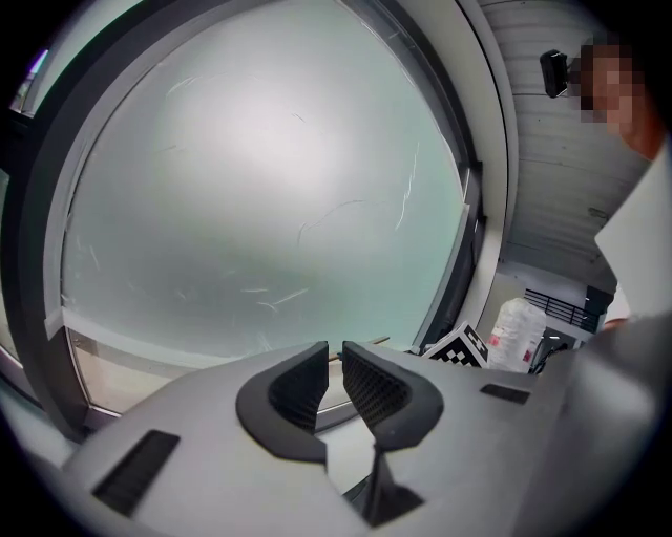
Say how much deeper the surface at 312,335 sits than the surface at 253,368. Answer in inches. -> 14.8 inches
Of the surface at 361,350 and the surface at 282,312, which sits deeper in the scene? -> the surface at 282,312
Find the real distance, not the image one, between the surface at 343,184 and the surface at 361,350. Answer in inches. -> 15.3 inches
